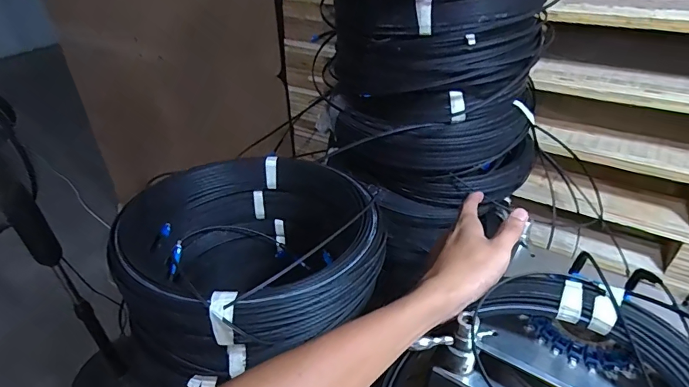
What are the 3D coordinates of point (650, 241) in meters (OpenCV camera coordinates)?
(0.625, 0.102, 0.923)

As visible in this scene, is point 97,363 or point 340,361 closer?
point 340,361

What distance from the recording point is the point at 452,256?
40.7 centimetres

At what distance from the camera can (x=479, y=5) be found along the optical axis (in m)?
0.555

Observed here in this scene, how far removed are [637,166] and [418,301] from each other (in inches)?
25.50

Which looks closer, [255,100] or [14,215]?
[14,215]

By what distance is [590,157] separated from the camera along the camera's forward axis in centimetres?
81.7

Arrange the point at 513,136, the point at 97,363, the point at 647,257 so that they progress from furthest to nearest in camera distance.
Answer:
the point at 97,363 → the point at 647,257 → the point at 513,136

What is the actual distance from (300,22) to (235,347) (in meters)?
0.910

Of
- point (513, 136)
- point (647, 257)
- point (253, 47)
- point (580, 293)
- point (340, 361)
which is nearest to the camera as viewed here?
point (340, 361)

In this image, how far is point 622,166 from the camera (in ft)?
2.649

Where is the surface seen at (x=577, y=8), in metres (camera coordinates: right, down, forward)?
(0.377, -0.301, 0.739)

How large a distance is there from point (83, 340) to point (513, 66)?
178.7 centimetres

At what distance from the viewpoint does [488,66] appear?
0.615 m

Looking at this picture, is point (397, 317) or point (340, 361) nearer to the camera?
point (340, 361)

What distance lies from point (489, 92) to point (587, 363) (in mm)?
384

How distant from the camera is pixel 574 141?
86.1cm

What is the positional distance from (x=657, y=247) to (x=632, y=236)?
1.78 inches

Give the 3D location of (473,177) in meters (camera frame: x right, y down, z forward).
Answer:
(0.196, -0.024, 0.671)

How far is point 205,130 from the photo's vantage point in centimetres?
125.2

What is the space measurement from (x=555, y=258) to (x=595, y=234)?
54.5cm

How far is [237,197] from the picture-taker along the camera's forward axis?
24.76 inches

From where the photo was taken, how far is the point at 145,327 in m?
0.408
